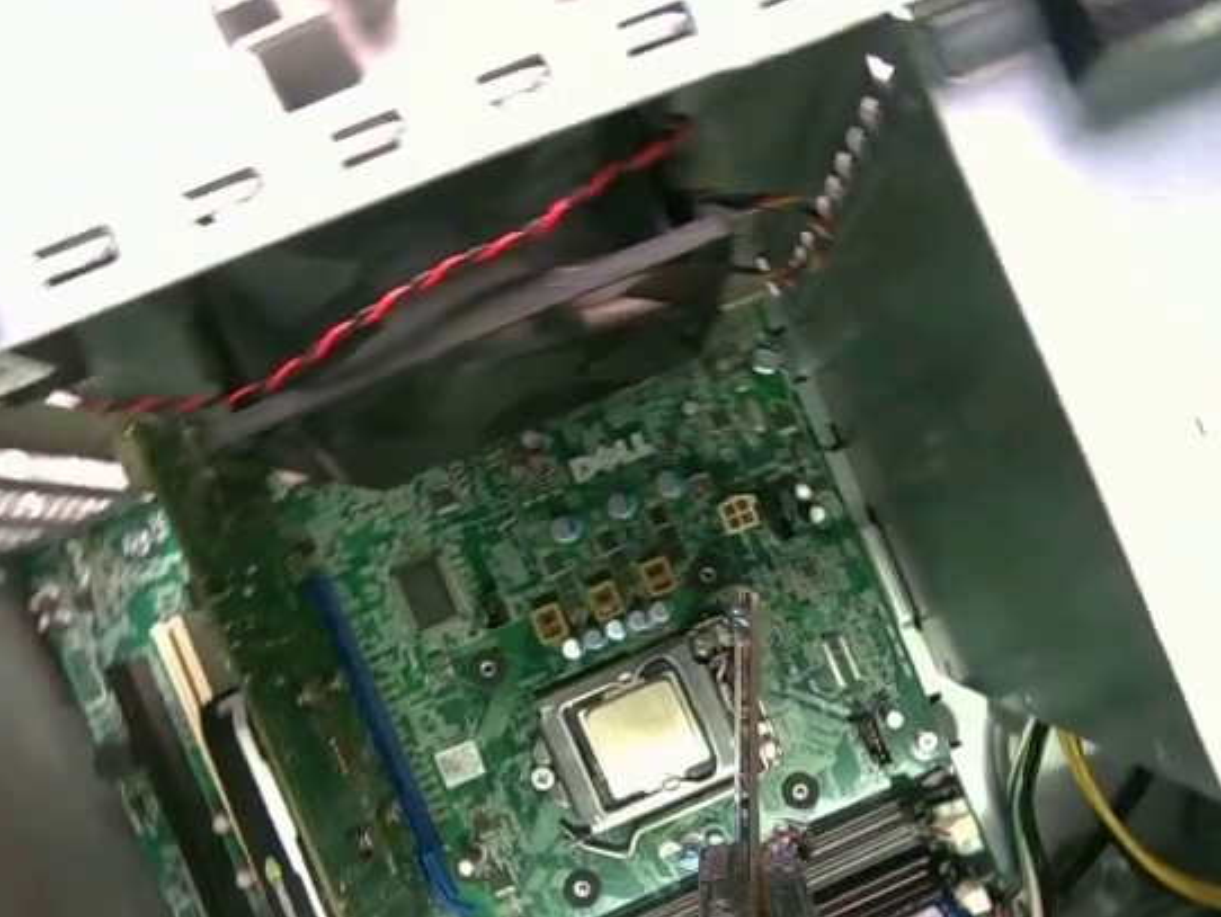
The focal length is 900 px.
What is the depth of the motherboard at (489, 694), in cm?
28.0
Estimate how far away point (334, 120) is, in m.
0.126
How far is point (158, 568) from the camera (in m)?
0.276
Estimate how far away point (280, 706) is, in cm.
21.9
